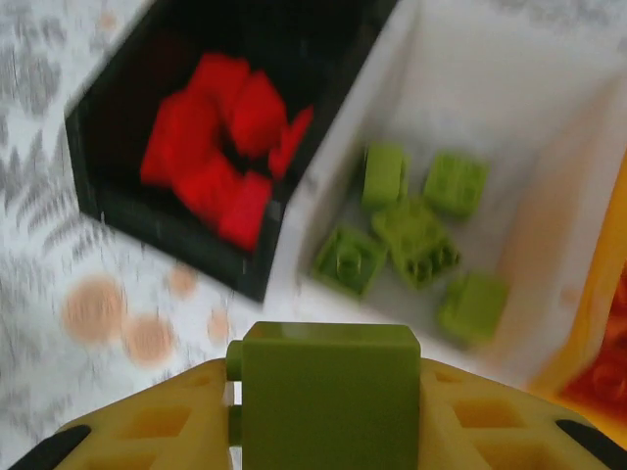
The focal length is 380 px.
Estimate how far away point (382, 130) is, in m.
0.25
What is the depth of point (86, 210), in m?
0.21
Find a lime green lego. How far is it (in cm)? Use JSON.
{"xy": [331, 391], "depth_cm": 7.8}
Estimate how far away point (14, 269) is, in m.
0.24
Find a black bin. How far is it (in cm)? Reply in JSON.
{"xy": [312, 44], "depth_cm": 26.6}
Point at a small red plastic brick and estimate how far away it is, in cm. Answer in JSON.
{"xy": [240, 224], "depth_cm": 19.4}
